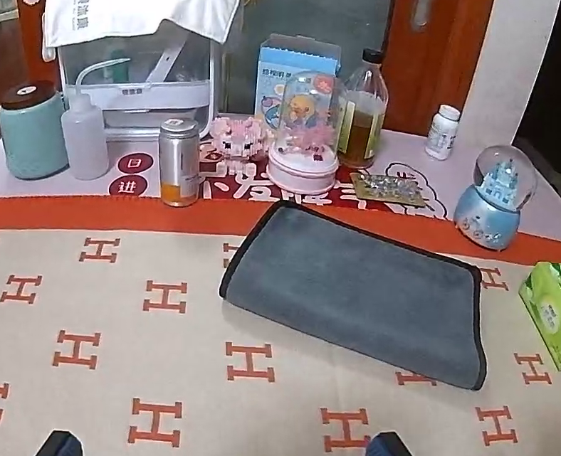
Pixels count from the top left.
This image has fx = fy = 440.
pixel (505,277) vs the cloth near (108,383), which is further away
pixel (505,277)
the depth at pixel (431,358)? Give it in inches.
approximately 16.6 in
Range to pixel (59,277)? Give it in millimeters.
approximately 463 mm
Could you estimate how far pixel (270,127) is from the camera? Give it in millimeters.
approximately 739 mm
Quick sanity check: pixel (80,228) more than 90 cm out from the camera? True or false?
false
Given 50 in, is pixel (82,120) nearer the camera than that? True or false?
true
